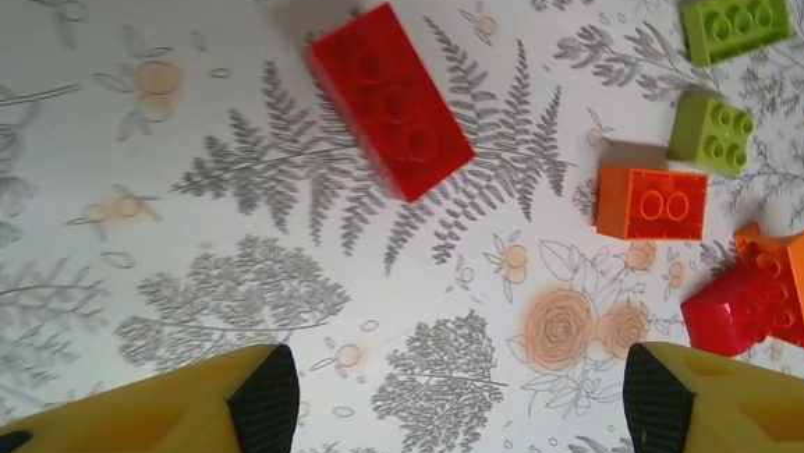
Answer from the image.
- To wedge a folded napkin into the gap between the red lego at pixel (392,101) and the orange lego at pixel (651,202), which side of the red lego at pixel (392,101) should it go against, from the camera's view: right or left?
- Right
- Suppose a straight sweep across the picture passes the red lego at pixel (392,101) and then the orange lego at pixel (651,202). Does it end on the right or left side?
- Right
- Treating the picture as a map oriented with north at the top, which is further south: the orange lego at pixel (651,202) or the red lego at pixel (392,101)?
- The orange lego
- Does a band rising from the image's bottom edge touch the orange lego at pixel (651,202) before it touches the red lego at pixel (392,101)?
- Yes
